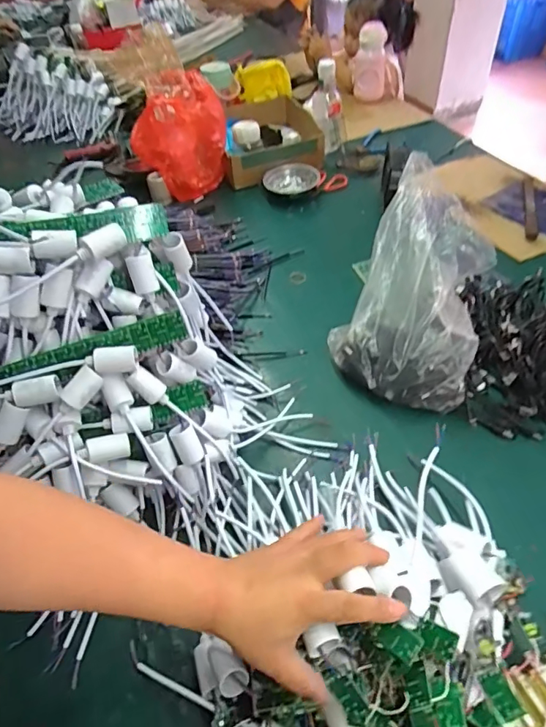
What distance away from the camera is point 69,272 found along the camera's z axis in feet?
1.69

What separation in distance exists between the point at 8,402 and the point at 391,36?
173.0 centimetres

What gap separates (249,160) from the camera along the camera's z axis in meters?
1.17

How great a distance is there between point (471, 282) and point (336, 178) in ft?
1.67

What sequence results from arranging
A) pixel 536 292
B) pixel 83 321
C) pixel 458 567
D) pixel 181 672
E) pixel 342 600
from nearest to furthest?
pixel 342 600 < pixel 458 567 < pixel 181 672 < pixel 83 321 < pixel 536 292

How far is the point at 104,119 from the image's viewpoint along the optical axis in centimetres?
163.0

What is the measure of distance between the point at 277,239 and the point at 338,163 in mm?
355

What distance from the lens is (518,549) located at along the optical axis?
1.821 feet

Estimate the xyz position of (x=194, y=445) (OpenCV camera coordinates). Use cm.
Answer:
(-9.3, 9.7, 56.6)

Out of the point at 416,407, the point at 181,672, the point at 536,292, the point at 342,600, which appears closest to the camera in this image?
the point at 342,600

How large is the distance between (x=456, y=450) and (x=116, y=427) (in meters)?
0.43

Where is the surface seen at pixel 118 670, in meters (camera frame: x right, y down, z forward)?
(-0.165, 0.327, 0.509)

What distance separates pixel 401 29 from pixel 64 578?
1917 mm

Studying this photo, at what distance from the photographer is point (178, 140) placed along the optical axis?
3.723 feet

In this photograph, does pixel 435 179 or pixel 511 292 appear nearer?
pixel 511 292

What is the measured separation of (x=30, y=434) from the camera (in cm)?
52.5

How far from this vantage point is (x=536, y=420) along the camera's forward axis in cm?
67.0

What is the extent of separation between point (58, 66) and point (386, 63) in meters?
1.09

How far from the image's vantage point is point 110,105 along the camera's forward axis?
170.1 centimetres

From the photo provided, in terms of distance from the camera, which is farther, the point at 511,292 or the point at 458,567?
the point at 511,292

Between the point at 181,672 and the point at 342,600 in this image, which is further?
the point at 181,672

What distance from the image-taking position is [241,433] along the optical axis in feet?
2.11

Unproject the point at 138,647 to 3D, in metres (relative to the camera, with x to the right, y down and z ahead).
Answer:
(-0.145, 0.306, 0.515)
